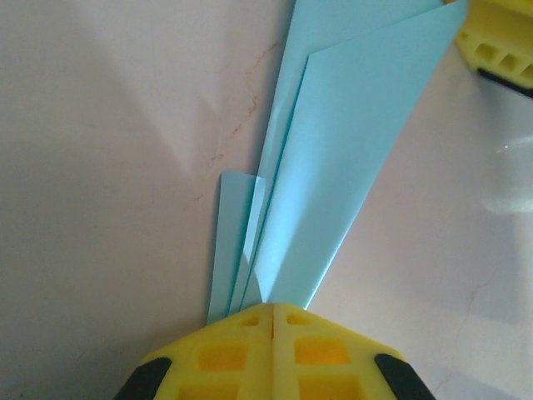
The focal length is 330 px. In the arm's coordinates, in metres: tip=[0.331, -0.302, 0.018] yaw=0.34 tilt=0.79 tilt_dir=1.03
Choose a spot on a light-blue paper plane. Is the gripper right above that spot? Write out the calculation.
Light-blue paper plane: pixel (361, 58)
Where the gripper would land: (265, 318)
Offset right in the image ≈ 0.041 m
Offset up in the image ≈ 0.085 m
Image right, in the arm's axes = (cos(yaw), sin(yaw)) = (cos(0.34), sin(0.34)) = (0.943, 0.333)
Image up, in the arm's axes = (-sin(yaw), cos(yaw)) = (-0.333, 0.943)
Move = offset right × image right + offset up × image up = 0.041 × (0.943, 0.333) + 0.085 × (-0.333, 0.943) = (0.010, 0.094) m
New position = tip + move = (0.331, -0.302) + (0.010, 0.094) = (0.341, -0.208) m
Length of the move = √(0.010² + 0.094²) = 0.095 m
Lined up (within 0.02 m)? 0.095 ≥ 0.02, so no
